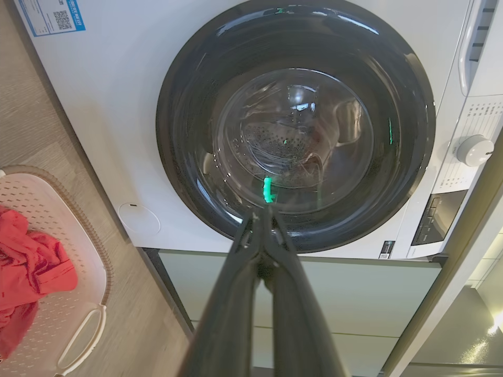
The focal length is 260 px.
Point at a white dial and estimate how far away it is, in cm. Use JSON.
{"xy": [473, 150], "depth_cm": 40.8}
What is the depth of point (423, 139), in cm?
38.7
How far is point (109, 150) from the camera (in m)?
0.531
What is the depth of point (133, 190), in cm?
58.5
